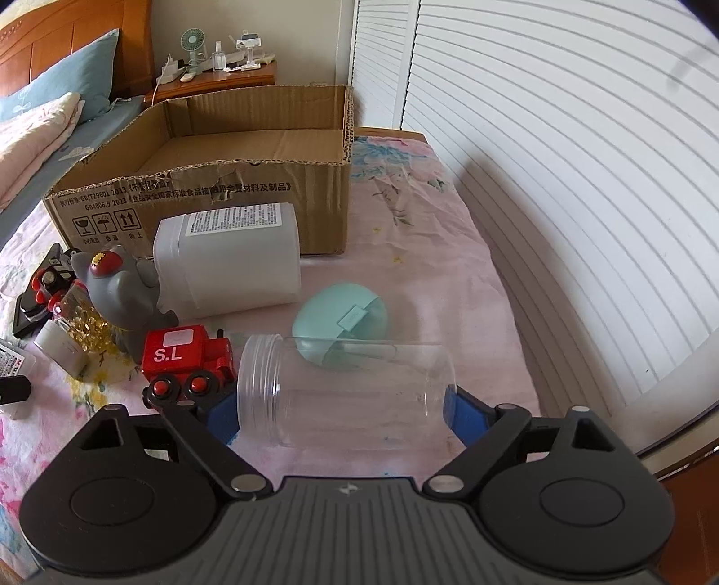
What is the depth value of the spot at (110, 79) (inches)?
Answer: 30.1 in
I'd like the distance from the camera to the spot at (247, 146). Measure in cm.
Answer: 34.3 cm
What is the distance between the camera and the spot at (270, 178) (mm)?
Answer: 189 mm
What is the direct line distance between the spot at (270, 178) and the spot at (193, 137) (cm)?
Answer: 28.1 cm
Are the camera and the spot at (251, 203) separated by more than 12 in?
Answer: no
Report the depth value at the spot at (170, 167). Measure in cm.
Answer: 31.2 cm
